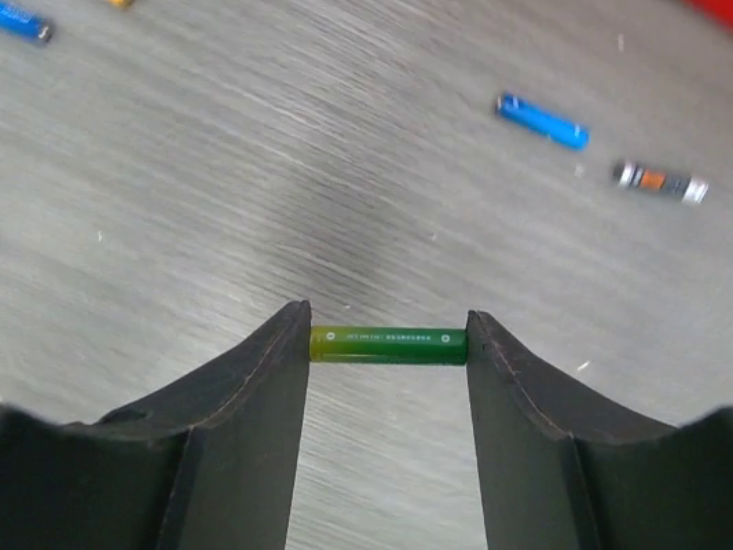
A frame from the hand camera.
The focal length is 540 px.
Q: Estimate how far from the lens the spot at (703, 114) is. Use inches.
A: 9.6 in, roughly.
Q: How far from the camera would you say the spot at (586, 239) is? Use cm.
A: I'd say 24.3 cm.
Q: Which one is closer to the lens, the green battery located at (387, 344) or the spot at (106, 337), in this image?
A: The nearer one is the green battery located at (387, 344).
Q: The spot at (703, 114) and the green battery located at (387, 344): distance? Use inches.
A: Close to 8.2 in.
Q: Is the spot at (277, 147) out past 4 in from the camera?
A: yes
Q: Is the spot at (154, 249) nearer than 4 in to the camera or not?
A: no
